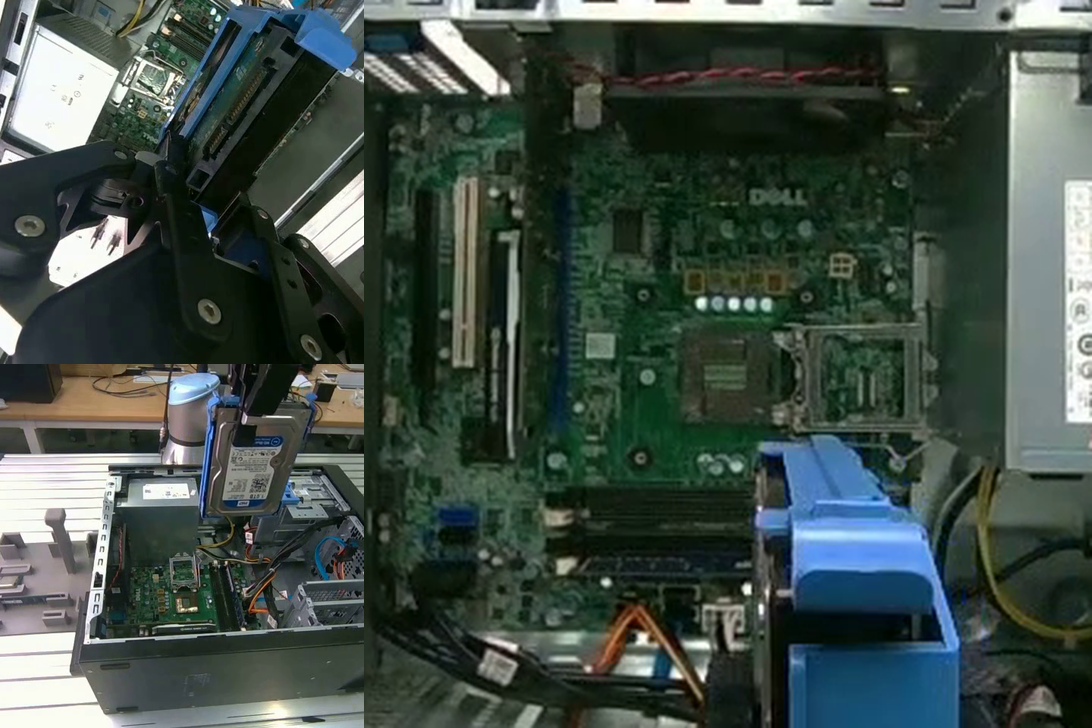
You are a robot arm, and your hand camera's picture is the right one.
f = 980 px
what depth is the mobo at pixel (686, 334) at
(A) 163 mm (B) 452 mm (C) 272 mm (D) 751 mm
=> B
What distance separates pixel (954, 194) from the camera?
(A) 396 mm (B) 227 mm (C) 691 mm (D) 1208 mm
=> A
Length of the straight line joining pixel (388, 654) and the mobo at pixel (686, 334)?
(A) 388 mm (B) 202 mm (C) 746 mm (D) 105 mm
=> B
Compare the depth of pixel (535, 88) and pixel (388, 654). Which is farther?
(A) pixel (388, 654) (B) pixel (535, 88)
=> A
Can you estimate how far the blue bracket at pixel (848, 667) is from pixel (954, 194)?
(A) 1213 mm (B) 305 mm (C) 484 mm (D) 766 mm
=> B
